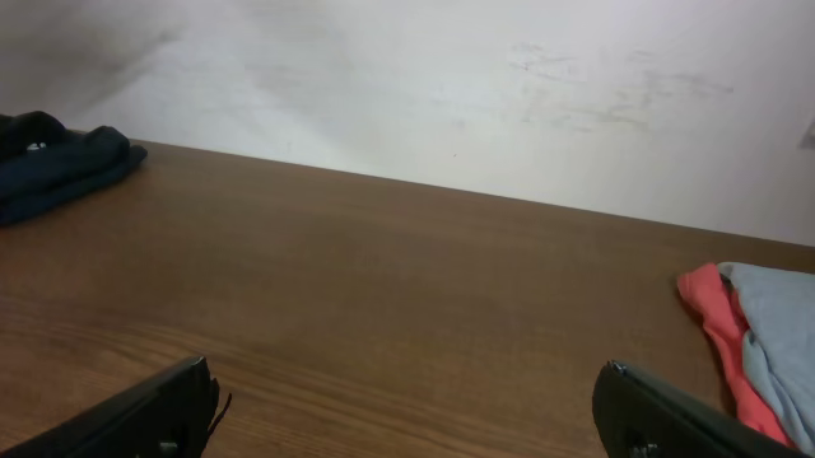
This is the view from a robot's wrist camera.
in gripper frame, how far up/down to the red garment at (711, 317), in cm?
15.6 centimetres down.
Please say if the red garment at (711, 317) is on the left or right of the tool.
Right.
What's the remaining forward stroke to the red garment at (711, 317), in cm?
About 23.3 centimetres.
